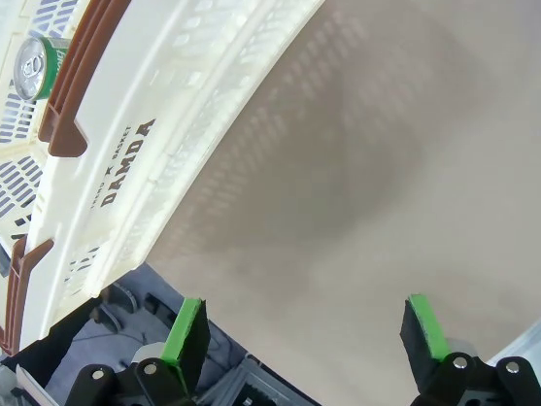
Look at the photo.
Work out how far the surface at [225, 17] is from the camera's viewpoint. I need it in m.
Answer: About 0.179 m.
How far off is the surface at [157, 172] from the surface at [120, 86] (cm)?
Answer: approx 12.5 cm
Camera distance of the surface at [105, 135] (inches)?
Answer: Estimated at 6.3 in.
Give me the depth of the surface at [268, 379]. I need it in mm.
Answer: It's 1381 mm away.
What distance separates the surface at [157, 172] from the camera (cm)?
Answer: 26.3 cm or so.
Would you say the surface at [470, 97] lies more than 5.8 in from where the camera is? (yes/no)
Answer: Yes
